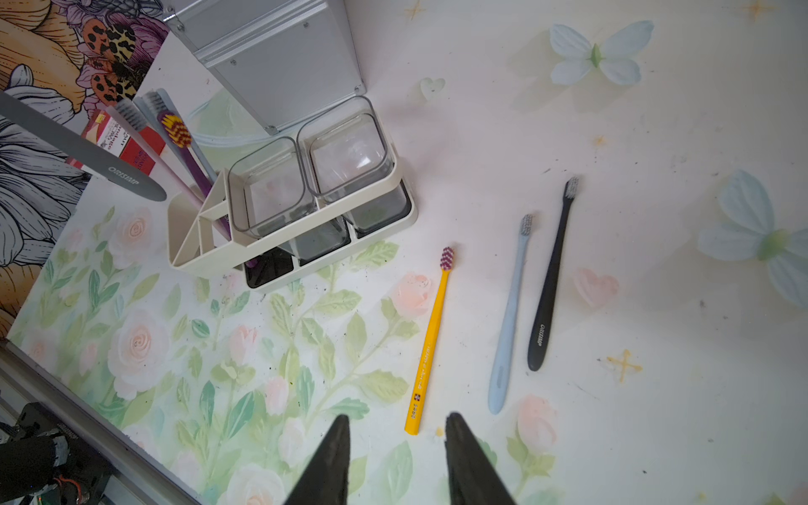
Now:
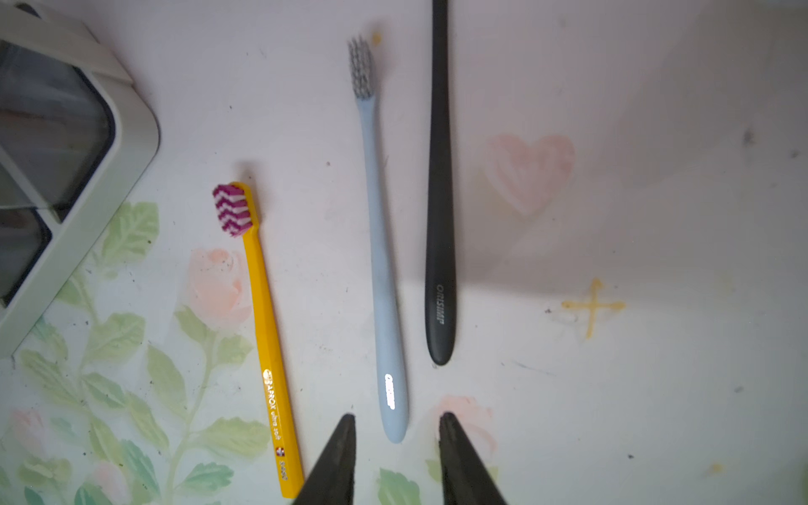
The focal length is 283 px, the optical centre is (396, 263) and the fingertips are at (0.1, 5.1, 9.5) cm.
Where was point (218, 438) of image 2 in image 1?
[370, 383]
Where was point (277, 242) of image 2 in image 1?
[455, 281]
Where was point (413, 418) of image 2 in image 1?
[506, 403]
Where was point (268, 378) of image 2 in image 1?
[426, 350]
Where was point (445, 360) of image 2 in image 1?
[535, 369]
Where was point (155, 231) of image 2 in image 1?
[391, 257]
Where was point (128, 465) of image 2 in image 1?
[296, 384]
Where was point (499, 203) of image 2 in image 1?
[579, 297]
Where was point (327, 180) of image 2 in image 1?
[492, 261]
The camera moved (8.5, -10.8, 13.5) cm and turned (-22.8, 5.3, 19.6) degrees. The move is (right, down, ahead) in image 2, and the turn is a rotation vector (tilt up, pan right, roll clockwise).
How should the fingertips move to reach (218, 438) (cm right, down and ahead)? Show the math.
Match in image 1: (370, 383)
Lens distortion: small
Corrected for the turn = (370, 383) rotated by (22.8, -5.3, -19.6) degrees = (367, 272)
Disparity in y = 272 - 438 = -166 px
Pixels from centre = 272 - 263 = 9 px
Depth = (focal length * move down - pixels from centre * move ahead) / disparity = (283 * (-10.8) - 9 * 13.5) / (-166) = (-3056.4 - 121.5) / (-166) = -3177.9 / (-166) = 19.1 cm
Right of the camera ~ -12.0 cm
Down from the camera ~ 11.0 cm
Offset = (right, down, depth) - fingertips = (-12.0, 11.0, 19.1) - (0.1, 5.1, 9.5) = (-12.1, 5.9, 9.6) cm
Between the fingers? no
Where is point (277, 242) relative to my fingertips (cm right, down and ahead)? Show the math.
Match in image 1: (455, 281)
Lens distortion: small
Corrected for the turn = (455, 281) rotated by (22.8, -5.3, -19.6) degrees = (414, 149)
Disparity in x = 414 - 277 = 137 px
Pixels from centre = 414 - 396 = 18 px
Depth = (focal length * move right - pixels from centre * move ahead) / disparity = (283 * 8.5 - 18 * 13.5) / 137 = (2405.5 - 243) / 137 = 2162.5 / 137 = 15.8 cm
Right of the camera = (x - centre x) * depth / focal length = (277 - 396) * 15.8 / 283 = -6.6 cm
Down from the camera = (y - centre y) * depth / focal length = (242 - 263) * 15.8 / 283 = -1.2 cm
Offset = (right, down, depth) - fingertips = (-6.6, -1.2, 15.8) - (0.1, 5.1, 9.5) = (-6.7, -6.3, 6.3) cm
Between the fingers? no
